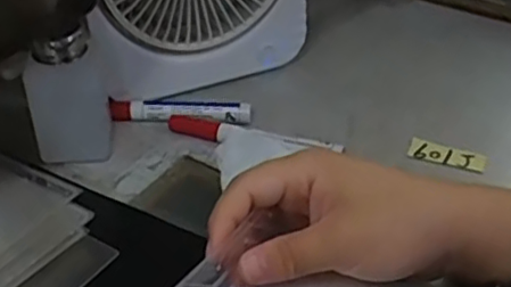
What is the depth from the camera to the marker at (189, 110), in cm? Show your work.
Opposite edges: (109, 110), (251, 113)
True span across the view ~ 11.6 cm
Span in pixels = sqrt((251 - 109)**2 + (113 - 110)**2) = 142 px
Focal length ~ 690 px
Distance from the camera = focal length * true span / span in pixels = 690 * 11.6 / 142 = 56.4 cm
